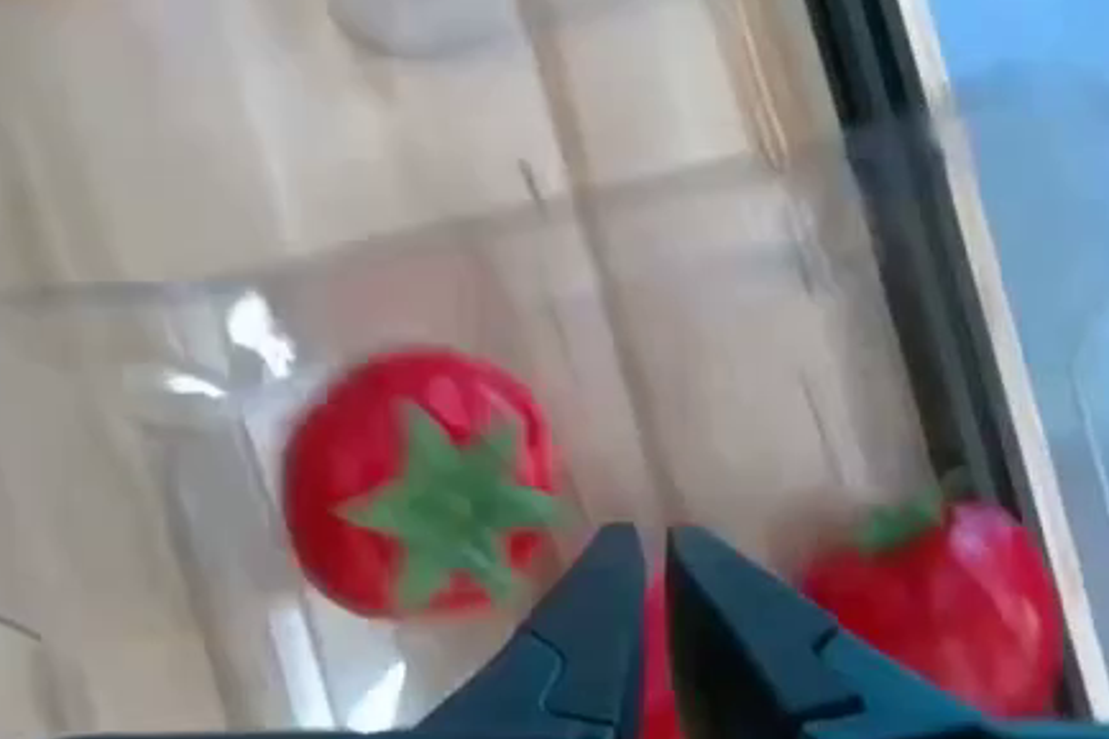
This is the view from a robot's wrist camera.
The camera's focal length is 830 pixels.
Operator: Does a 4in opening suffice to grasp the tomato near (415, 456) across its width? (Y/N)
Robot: Y
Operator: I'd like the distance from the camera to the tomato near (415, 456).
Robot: The depth is 7.3in.
